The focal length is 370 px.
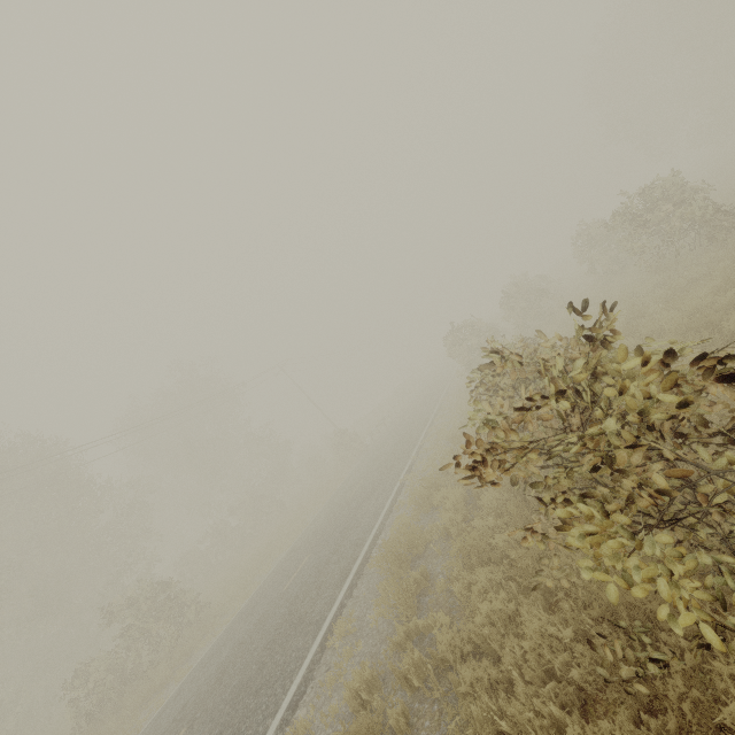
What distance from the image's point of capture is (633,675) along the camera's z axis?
3.03 meters

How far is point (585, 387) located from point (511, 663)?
3305 mm

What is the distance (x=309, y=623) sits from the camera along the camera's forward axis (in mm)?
8703

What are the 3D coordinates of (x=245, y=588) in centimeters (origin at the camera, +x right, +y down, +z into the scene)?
(-562, 1016, 1689)

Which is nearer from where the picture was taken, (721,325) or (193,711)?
(721,325)

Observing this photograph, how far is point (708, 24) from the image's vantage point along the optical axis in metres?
27.9

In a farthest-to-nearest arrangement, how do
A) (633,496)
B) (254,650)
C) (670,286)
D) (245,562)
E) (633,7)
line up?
1. (633,7)
2. (245,562)
3. (670,286)
4. (254,650)
5. (633,496)

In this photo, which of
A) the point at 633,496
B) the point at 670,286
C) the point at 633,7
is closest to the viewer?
the point at 633,496

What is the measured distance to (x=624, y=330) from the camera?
34.6 ft

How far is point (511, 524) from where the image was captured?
21.0 ft

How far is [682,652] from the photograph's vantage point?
3361mm

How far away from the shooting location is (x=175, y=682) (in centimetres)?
1227

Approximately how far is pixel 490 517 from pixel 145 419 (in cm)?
3487

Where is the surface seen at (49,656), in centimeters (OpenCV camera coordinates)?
(-1871, 1702, 2166)

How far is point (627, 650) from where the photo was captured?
124 inches

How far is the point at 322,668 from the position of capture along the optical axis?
23.1 ft

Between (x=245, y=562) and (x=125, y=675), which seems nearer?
(x=125, y=675)

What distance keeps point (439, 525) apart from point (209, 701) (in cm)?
677

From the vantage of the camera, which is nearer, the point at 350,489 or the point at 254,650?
the point at 254,650
